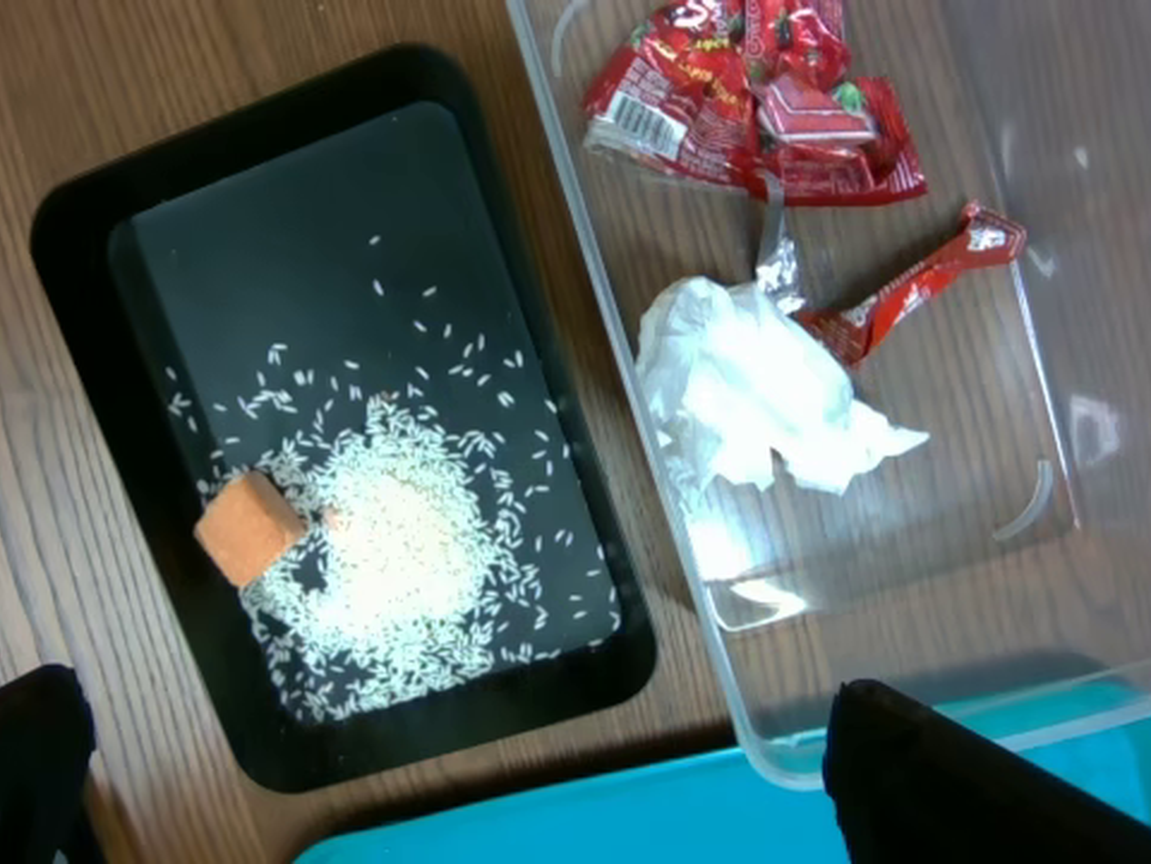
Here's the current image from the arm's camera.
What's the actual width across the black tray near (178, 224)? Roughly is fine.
19 cm.
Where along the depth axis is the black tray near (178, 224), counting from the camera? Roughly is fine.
34 cm.
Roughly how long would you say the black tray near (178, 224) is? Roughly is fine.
28 cm.
